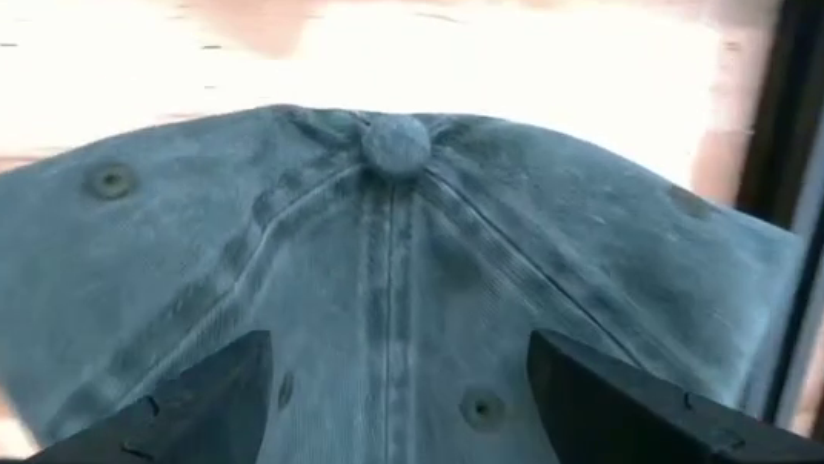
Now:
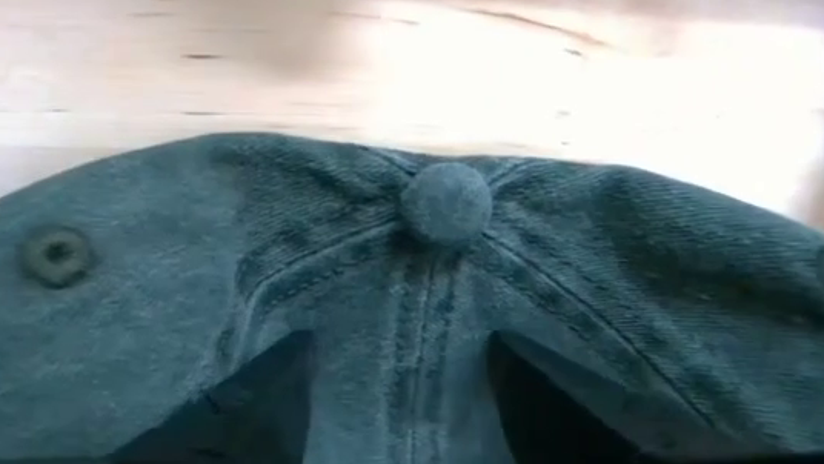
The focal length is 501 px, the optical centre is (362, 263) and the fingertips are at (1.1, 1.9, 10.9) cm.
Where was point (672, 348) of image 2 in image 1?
[576, 272]
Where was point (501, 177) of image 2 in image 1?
[438, 126]
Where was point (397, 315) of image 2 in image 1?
[368, 243]
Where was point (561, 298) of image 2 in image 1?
[481, 228]
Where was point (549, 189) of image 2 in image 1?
[474, 133]
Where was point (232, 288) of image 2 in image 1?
[247, 215]
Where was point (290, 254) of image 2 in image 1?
[291, 194]
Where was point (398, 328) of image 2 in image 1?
[370, 254]
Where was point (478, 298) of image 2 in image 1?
[429, 227]
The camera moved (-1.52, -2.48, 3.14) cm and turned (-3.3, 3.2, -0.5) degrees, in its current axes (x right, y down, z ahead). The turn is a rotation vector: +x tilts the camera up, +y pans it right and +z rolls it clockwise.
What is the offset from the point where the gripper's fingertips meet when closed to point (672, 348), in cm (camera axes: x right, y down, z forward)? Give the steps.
Match in image 1: (576, 272)
Lens distortion: small
With the camera's turn undone = (576, 272) rotated by (3.3, -3.2, 0.5) degrees = (544, 245)
Shift in x = 544 - 672 = -128 px
Pixels from centre = 544 - 362 = 182 px
Depth = (focal length × move right - pixels from centre × move ahead) / shift = (501 × (-1.52) - 182 × 3.14) / (-128) = (-761.52 - 571.48) / (-128) = -1333 / (-128) = 10.4 cm
Right of the camera = (x - centre x) × depth / focal length = (672 - 362) × 10.4 / 501 = 6.4 cm
Down from the camera = (y - centre y) × depth / focal length = (348 - 263) × 10.4 / 501 = 1.8 cm
Offset = (right, down, depth) - fingertips = (6.4, 1.8, 10.4) - (1.1, 1.9, 10.9) = (5.3, -0.1, -0.5) cm
Between the fingers? no
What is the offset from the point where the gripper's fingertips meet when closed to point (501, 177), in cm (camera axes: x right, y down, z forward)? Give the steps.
Match in image 1: (438, 126)
Lens distortion: small
With the camera's turn undone = (438, 126) rotated by (3.3, -3.2, 0.5) degrees = (412, 96)
Shift in x = 412 - 501 = -89 px
Pixels from centre = 412 - 362 = 50 px
Depth = (focal length × move right - pixels from centre × move ahead) / shift = (501 × (-1.52) - 50 × 3.14) / (-89) = (-761.52 - 157) / (-89) = -918.52 / (-89) = 10.3 cm
Right of the camera = (x - centre x) × depth / focal length = (501 - 362) × 10.3 / 501 = 2.9 cm
Down from the camera = (y - centre y) × depth / focal length = (177 - 263) × 10.3 / 501 = -1.8 cm
Offset = (right, down, depth) - fingertips = (2.9, -1.8, 10.3) - (1.1, 1.9, 10.9) = (1.8, -3.7, -0.6) cm
Between the fingers? no
